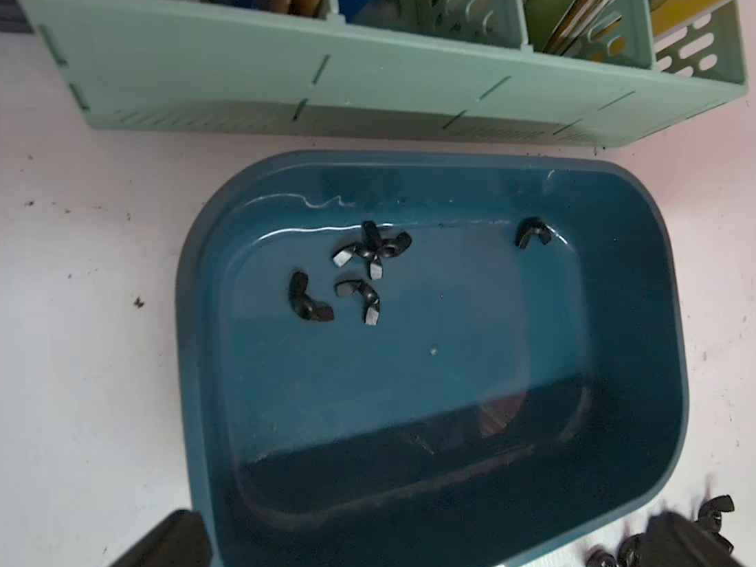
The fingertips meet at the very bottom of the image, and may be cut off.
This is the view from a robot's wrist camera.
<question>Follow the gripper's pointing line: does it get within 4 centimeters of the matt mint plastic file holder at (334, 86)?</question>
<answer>no</answer>
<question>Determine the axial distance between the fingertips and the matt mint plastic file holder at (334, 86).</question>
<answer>13.3 centimeters</answer>
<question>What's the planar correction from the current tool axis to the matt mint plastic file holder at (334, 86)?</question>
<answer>left by 3.5 centimeters; up by 6.9 centimeters</answer>
